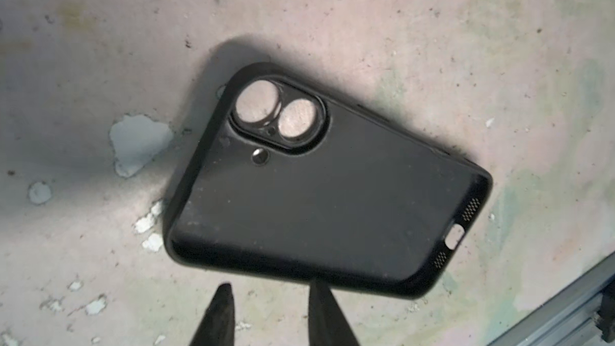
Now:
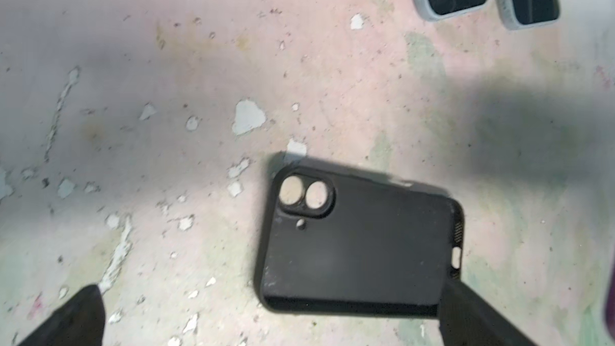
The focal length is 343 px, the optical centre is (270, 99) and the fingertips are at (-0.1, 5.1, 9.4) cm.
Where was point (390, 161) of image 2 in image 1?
[402, 107]
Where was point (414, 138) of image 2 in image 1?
[444, 58]
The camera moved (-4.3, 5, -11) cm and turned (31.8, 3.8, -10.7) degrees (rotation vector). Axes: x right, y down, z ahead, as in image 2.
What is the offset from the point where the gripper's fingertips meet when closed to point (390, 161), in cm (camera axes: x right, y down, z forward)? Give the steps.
Match in image 1: (402, 107)
Lens distortion: small
Corrected for the turn = (402, 107) rotated by (-31.8, -3.8, 10.7) degrees = (376, 349)
Shift in y = 349 - 161 = 188 px
Pixels from centre = 349 - 99 = 250 px
Depth = (focal length * move down - pixels from centre * move ahead) / shift = (343 * 5 - 250 * (-11)) / 188 = (1715 - (-2750)) / 188 = 4465 / 188 = 23.8 cm
Right of the camera ~ 8.3 cm
Down from the camera ~ 4.1 cm
From the fingertips = (right, down, depth) - fingertips = (8.3, 4.1, 23.8) - (-0.1, 5.1, 9.4) = (8.4, -1.0, 14.4) cm
Would closing now pinch that exact spot? no
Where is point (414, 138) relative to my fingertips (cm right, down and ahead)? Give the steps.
Match in image 1: (444, 58)
Lens distortion: small
Corrected for the turn = (444, 58) rotated by (-31.8, -3.8, 10.7) degrees = (421, 292)
Shift in y = 292 - 138 = 154 px
Pixels from centre = 292 - 99 = 193 px
Depth = (focal length * move down - pixels from centre * move ahead) / shift = (343 * 5 - 193 * (-11)) / 154 = (1715 - (-2123)) / 154 = 3838 / 154 = 24.9 cm
Right of the camera = (x - centre x) * depth / focal length = (414 - 270) * 24.9 / 343 = 10.5 cm
Down from the camera = (y - centre y) * depth / focal length = (138 - 99) * 24.9 / 343 = 2.8 cm
From the fingertips = (right, down, depth) - fingertips = (10.5, 2.8, 24.9) - (-0.1, 5.1, 9.4) = (10.6, -2.3, 15.5) cm
Would closing now pinch that exact spot? no
